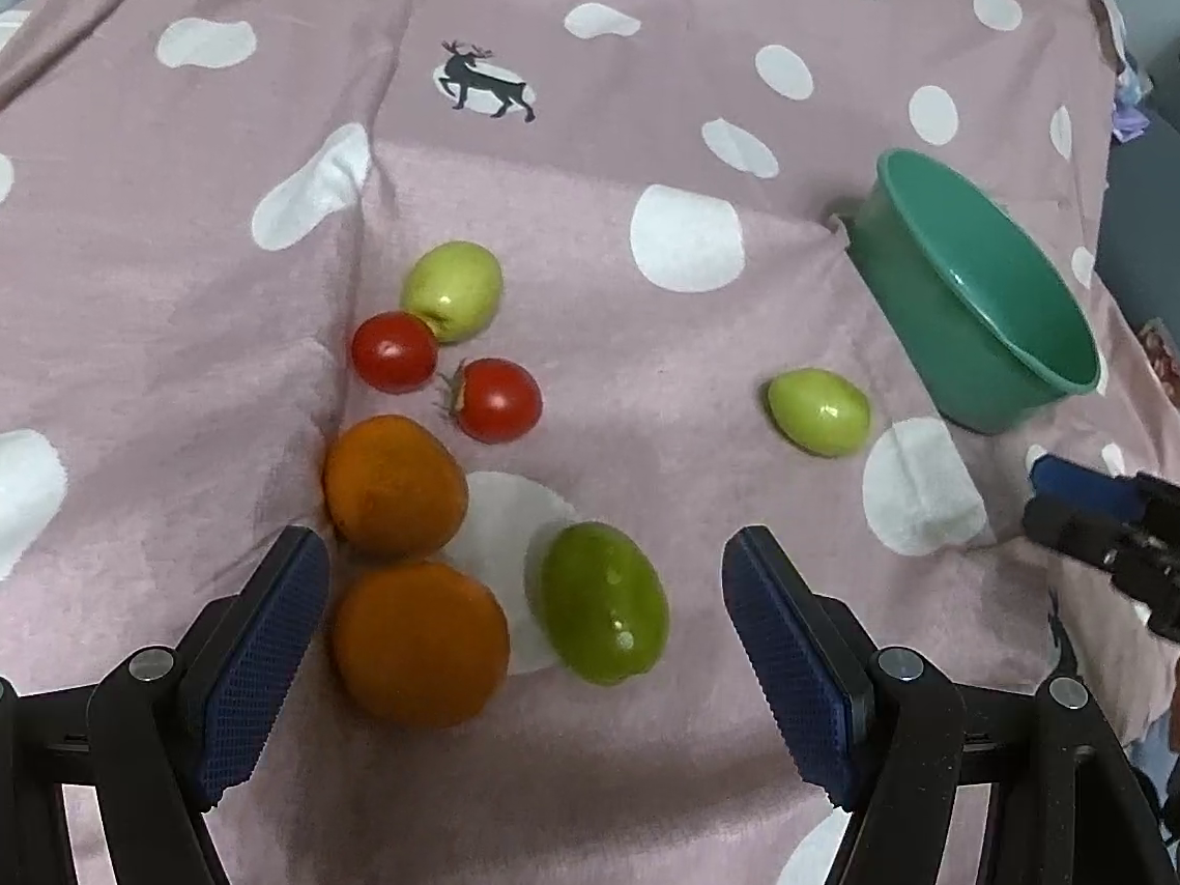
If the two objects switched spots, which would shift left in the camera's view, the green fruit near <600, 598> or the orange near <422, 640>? the green fruit
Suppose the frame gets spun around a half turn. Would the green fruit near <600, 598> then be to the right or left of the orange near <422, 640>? left
